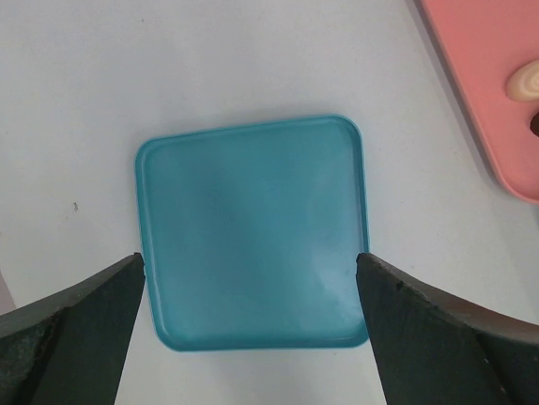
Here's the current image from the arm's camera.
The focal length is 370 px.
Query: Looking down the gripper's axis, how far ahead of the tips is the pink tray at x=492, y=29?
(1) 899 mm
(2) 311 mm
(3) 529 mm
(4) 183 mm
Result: 4
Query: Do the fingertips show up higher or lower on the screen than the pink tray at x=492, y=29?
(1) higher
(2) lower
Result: 2
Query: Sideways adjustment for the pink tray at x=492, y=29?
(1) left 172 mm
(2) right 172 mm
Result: 2
